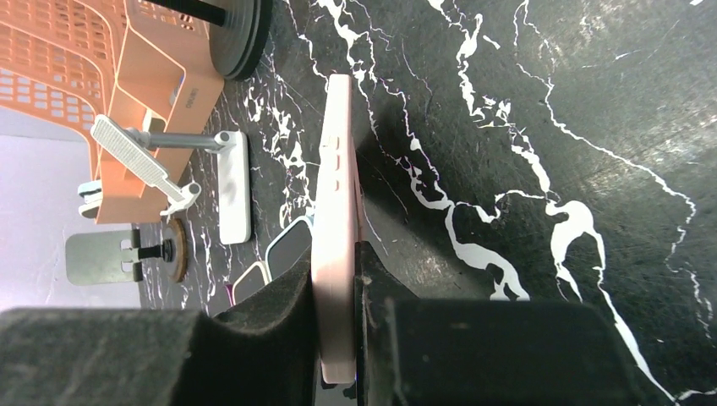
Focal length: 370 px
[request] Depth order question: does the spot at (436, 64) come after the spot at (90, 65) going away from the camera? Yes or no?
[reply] no
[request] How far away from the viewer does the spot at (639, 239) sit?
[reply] about 13.1 cm
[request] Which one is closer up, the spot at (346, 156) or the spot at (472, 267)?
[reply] the spot at (346, 156)
